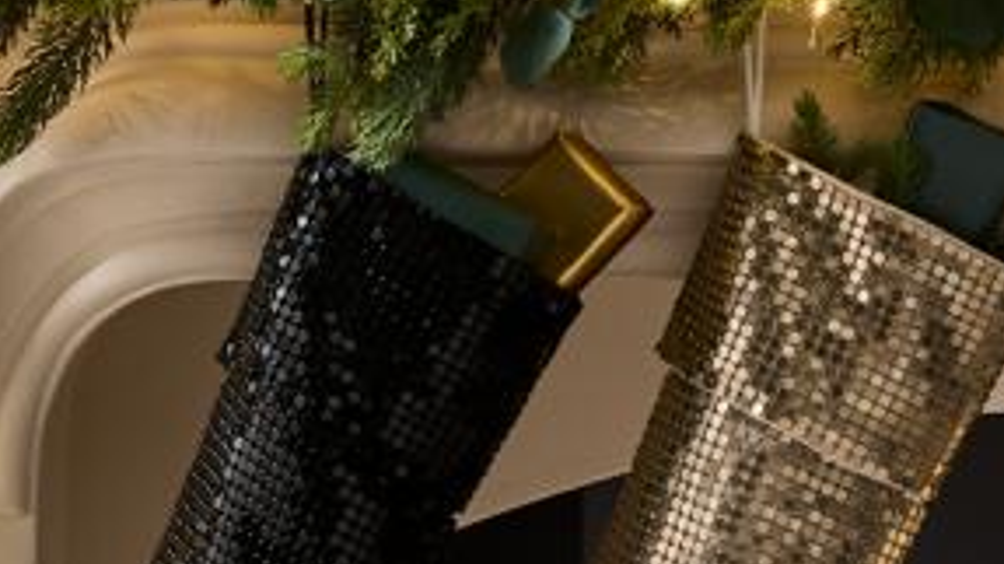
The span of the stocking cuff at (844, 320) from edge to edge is 0.14m.
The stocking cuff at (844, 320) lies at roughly 1.73m from the camera.
